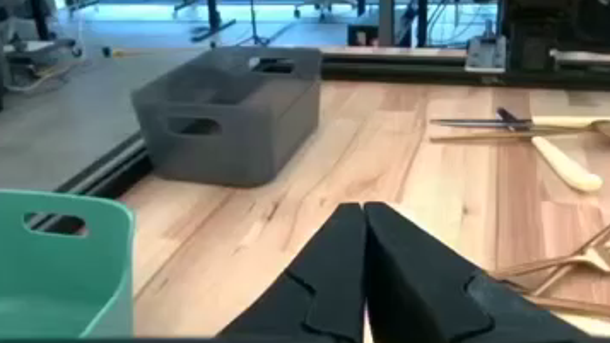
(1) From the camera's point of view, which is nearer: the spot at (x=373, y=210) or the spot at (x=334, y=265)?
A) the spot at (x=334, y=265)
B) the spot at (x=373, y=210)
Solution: A)
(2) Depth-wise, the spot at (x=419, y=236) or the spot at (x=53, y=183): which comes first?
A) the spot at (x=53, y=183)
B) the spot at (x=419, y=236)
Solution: B)
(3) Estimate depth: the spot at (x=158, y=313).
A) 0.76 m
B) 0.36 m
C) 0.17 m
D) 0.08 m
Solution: B)
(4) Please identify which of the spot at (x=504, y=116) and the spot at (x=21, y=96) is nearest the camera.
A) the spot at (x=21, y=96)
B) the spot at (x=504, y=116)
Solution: B)
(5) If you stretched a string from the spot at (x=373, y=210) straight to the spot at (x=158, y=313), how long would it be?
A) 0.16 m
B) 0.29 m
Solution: B)
